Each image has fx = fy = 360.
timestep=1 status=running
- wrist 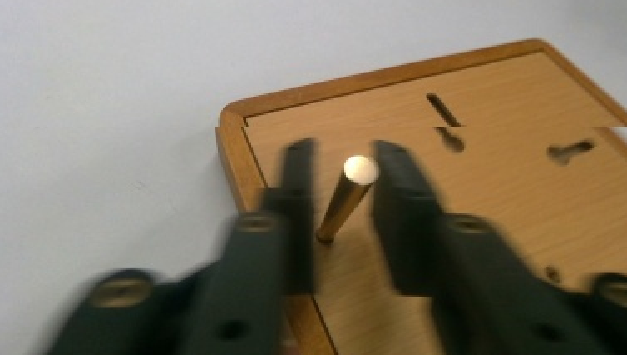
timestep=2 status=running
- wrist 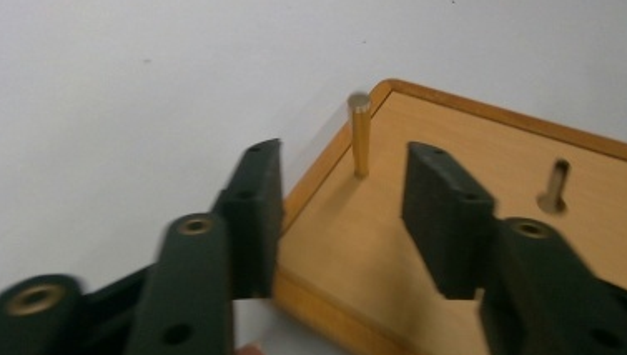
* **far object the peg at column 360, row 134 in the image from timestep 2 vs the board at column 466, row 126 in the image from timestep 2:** board
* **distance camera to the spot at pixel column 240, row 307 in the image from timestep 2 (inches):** 5
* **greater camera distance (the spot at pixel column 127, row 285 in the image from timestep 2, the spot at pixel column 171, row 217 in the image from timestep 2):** spot at pixel column 171, row 217 in the image from timestep 2
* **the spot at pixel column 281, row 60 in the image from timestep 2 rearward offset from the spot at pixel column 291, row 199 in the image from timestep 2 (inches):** 2
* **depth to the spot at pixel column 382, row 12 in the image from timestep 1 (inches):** 9
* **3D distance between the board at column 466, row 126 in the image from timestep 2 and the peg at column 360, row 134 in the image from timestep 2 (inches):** 3
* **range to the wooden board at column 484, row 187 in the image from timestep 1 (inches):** 5
